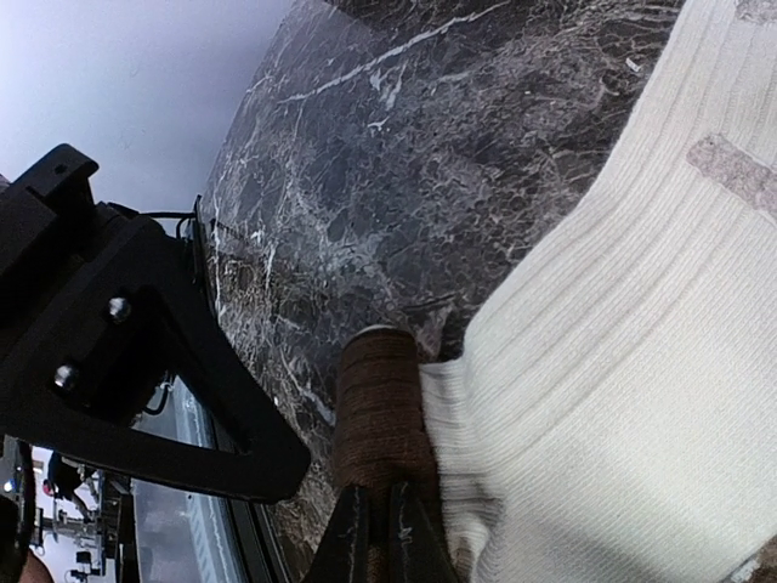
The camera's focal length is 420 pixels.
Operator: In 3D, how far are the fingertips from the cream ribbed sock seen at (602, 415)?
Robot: 6 centimetres away.
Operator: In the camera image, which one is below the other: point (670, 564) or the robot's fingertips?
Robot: In the camera image, point (670, 564) is below the robot's fingertips.
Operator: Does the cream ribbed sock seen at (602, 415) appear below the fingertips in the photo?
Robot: No.
